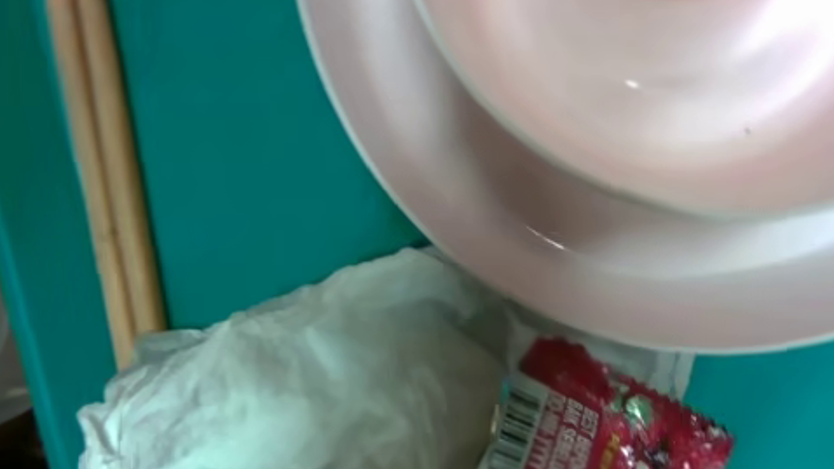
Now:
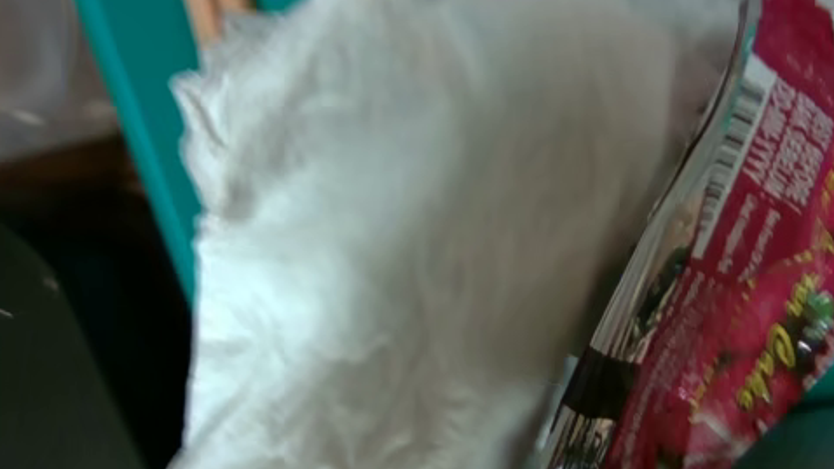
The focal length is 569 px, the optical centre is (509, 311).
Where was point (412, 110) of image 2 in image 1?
[276, 409]
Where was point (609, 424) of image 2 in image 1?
out of view
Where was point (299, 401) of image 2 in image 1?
out of view
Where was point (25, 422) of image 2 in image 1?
out of view
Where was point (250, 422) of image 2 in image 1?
out of view
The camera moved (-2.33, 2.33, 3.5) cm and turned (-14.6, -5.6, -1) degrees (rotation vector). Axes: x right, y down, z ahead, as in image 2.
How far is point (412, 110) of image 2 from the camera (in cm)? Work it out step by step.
Match in image 1: (276, 409)
Lens distortion: small
Corrected for the turn = (276, 409) rotated by (14.6, 5.6, 1) degrees = (340, 259)
Shift in y = 259 - 110 = 149 px
Pixels from centre = 259 - 311 = -52 px
Depth = (focal length · move down - pixels from centre · move ahead) / shift = (569 · 2.33 - (-52) · 3.5) / 149 = (1325.77 - (-182)) / 149 = 1507.77 / 149 = 10.1 cm
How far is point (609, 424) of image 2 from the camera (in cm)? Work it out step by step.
Match in image 1: out of view, so can't triangulate
Depth by eye ≈ 8.8 cm
